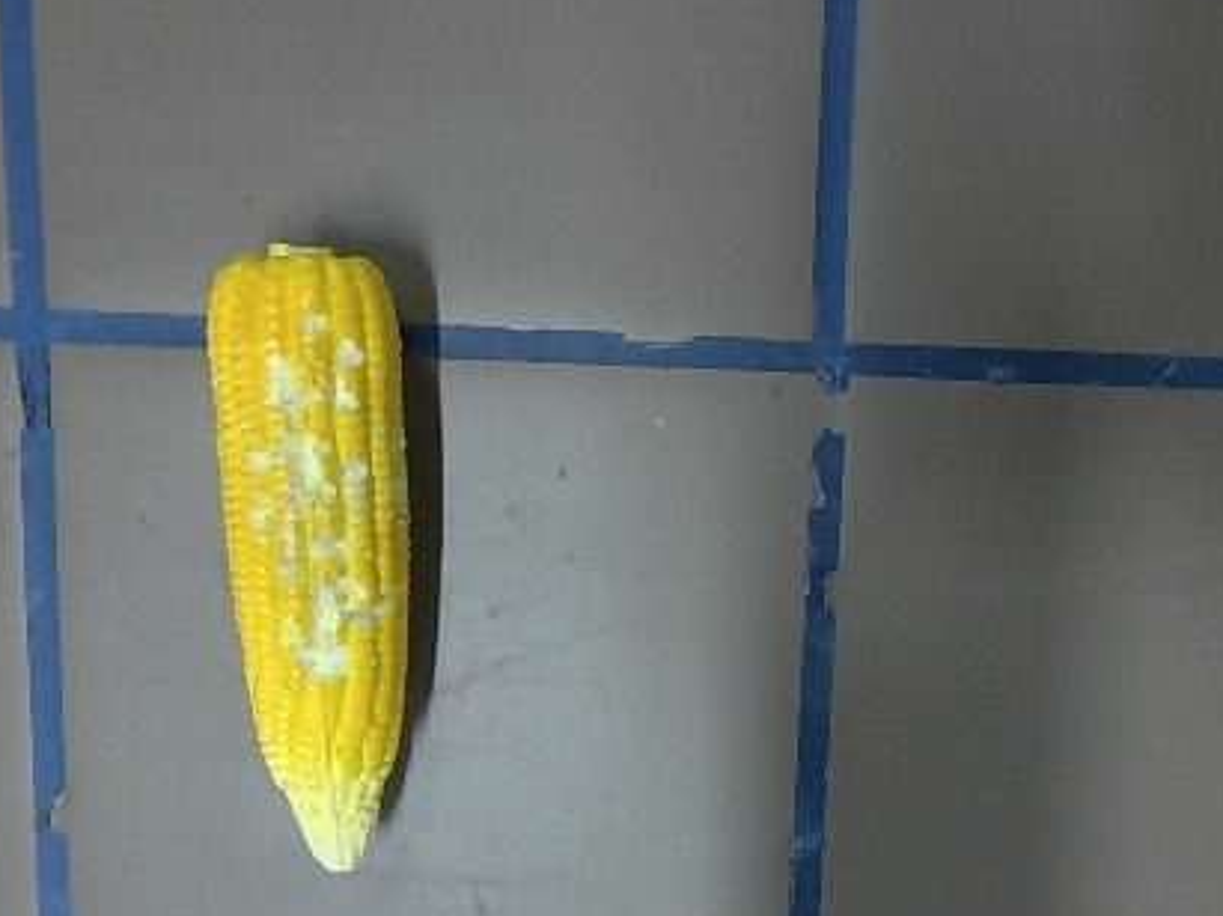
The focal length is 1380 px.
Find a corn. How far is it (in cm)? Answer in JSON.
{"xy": [305, 343], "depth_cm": 36.8}
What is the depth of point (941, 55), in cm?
40.5
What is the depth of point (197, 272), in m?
0.41
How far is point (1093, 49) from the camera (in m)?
0.41
